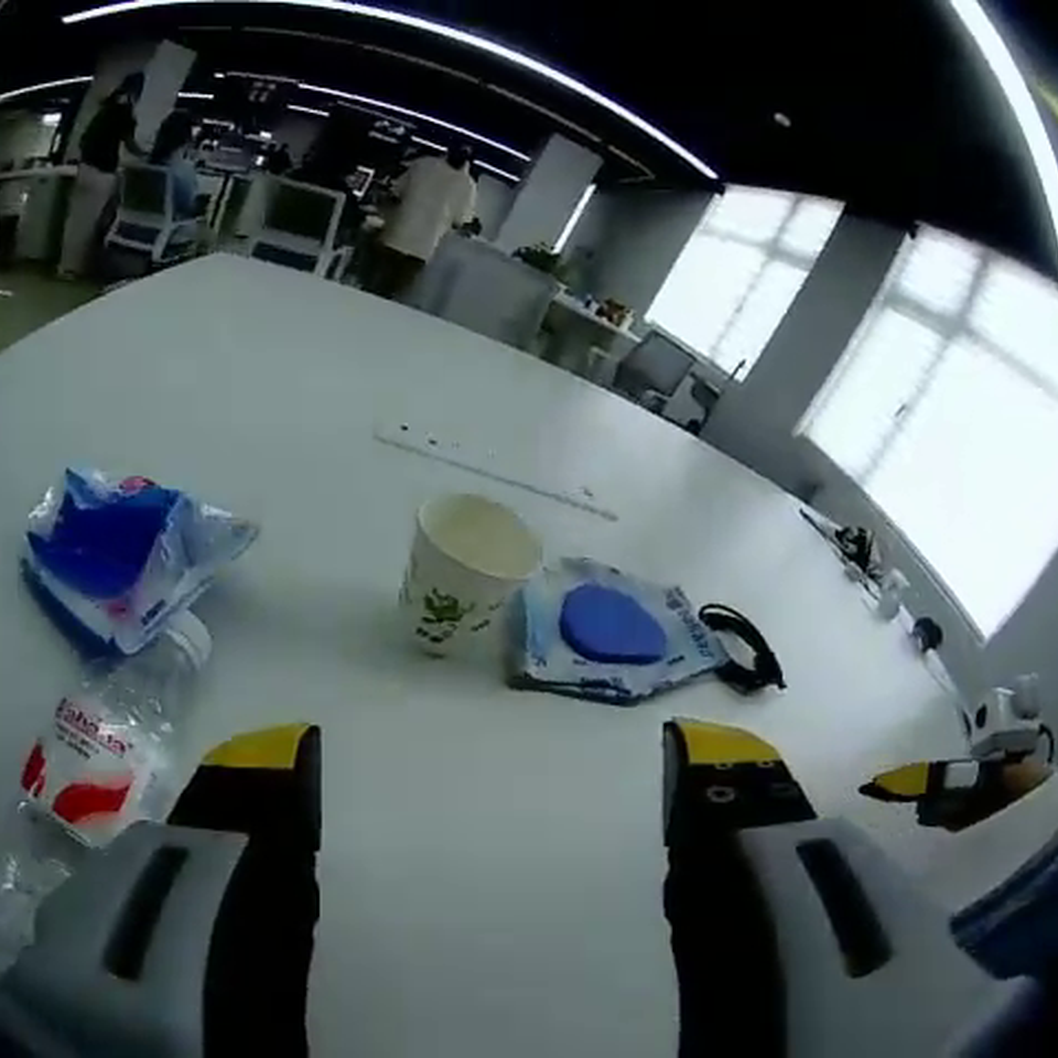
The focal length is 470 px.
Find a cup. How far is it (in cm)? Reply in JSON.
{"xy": [459, 574], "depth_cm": 22.7}
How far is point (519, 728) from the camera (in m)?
0.255
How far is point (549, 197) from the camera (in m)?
4.617
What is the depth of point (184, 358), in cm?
39.2
